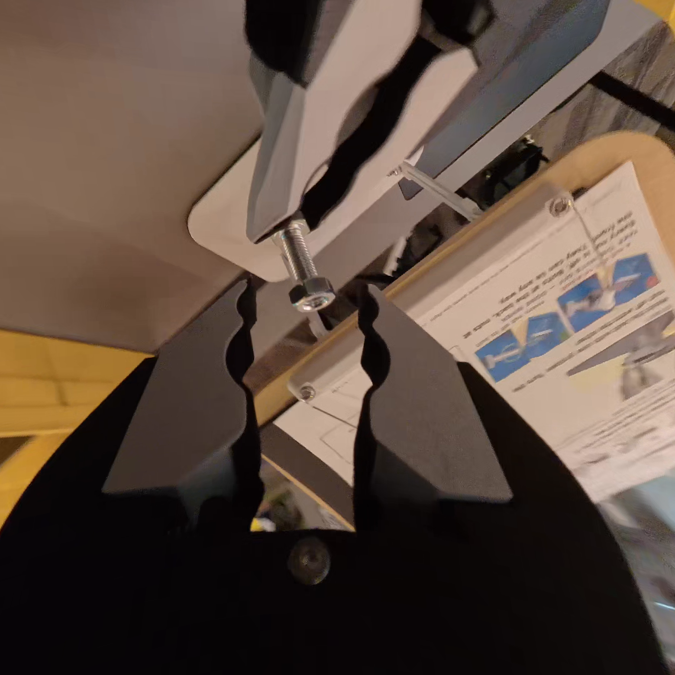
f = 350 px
<question>Depth comparison between the surface at (85, 625) and the bolt @ (297, 254): which is farther? Answer in a sentence.</question>
<answer>That would be the bolt @ (297, 254).</answer>
<question>Camera-wise, the surface at (395, 322) or the nut @ (312, 295), which is closer? Answer in a sentence.</question>
<answer>The surface at (395, 322) is in front.</answer>
<question>what depth is the surface at (513, 423) at
Tell me briefly.</question>
<answer>Depth: 8.1 centimeters.</answer>
